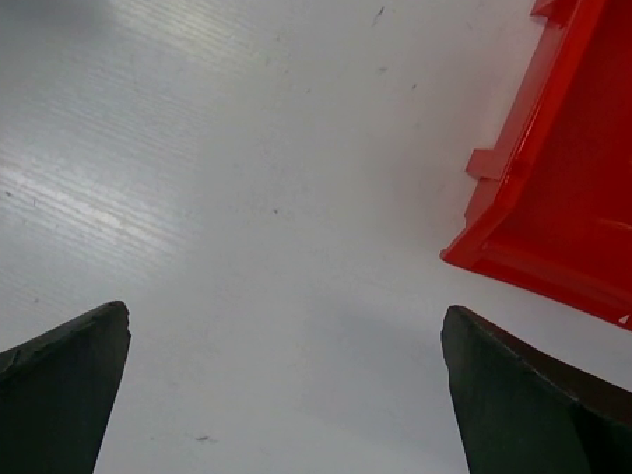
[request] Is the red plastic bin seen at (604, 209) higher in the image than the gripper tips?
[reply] Yes.
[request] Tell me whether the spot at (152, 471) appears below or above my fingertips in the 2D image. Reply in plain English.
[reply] In the 2D image, the spot at (152, 471) is below the fingertips.
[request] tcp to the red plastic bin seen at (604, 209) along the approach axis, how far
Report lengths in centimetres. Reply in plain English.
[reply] For the fingertips to be even with the red plastic bin, the arm must advance 13.7 cm.
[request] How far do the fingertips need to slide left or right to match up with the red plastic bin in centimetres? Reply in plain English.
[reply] To be in line with the red plastic bin, the fingertips should slide 17.7 cm right.
